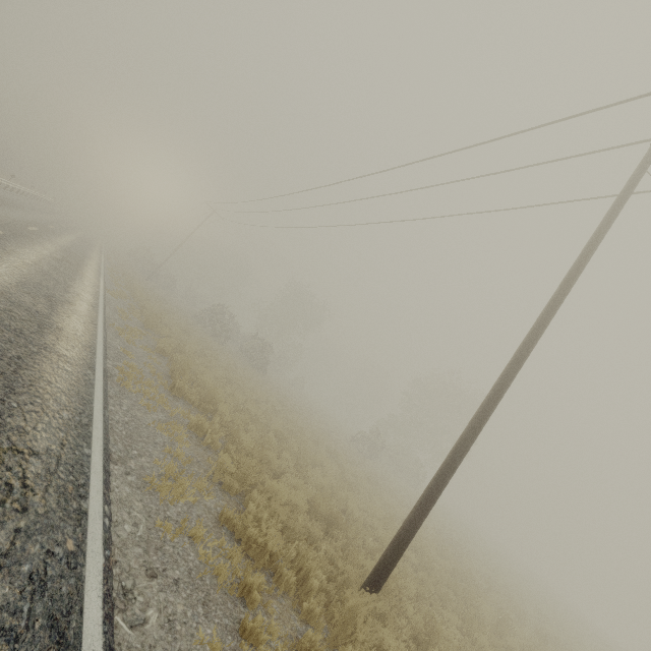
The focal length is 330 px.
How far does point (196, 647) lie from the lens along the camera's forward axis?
3178 millimetres

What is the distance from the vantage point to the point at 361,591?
5520 millimetres

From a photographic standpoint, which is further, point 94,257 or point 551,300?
point 94,257

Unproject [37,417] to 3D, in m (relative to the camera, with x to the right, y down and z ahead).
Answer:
(-3.72, 1.19, 4.20)

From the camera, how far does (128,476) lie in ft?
15.5

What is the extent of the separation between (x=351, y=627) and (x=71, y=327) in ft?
28.0

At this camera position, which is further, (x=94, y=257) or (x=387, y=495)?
(x=94, y=257)

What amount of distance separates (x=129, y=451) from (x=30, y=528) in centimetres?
255

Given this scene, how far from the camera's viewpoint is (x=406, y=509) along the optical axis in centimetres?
1770

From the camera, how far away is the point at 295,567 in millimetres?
5242

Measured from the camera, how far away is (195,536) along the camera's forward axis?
4508 mm

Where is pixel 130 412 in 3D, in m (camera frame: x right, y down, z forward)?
(-3.95, 1.76, 6.59)

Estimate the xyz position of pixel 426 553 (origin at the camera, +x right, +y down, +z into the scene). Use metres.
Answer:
(3.58, 8.07, 11.51)

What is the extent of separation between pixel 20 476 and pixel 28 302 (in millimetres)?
5890

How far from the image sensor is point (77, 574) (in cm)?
284

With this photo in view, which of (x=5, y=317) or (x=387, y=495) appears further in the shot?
(x=387, y=495)

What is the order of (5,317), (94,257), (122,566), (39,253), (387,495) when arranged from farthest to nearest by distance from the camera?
1. (94,257)
2. (387,495)
3. (39,253)
4. (5,317)
5. (122,566)

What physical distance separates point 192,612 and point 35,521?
186cm

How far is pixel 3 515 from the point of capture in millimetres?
2801

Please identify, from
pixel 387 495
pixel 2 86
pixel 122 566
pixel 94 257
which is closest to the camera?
pixel 122 566

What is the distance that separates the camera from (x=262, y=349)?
3116cm

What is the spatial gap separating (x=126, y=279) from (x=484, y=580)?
29542mm
